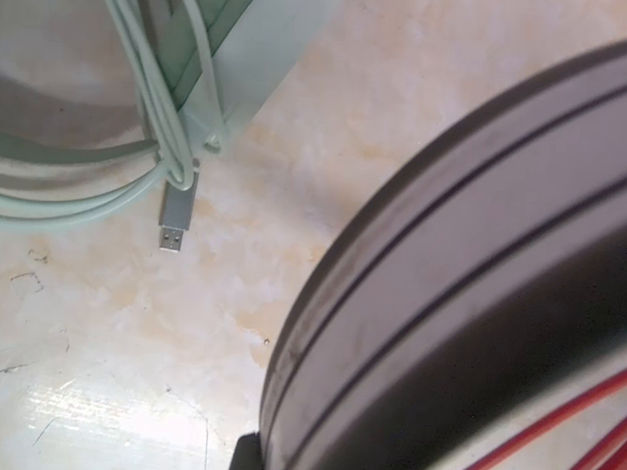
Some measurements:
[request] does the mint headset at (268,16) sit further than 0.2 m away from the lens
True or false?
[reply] False
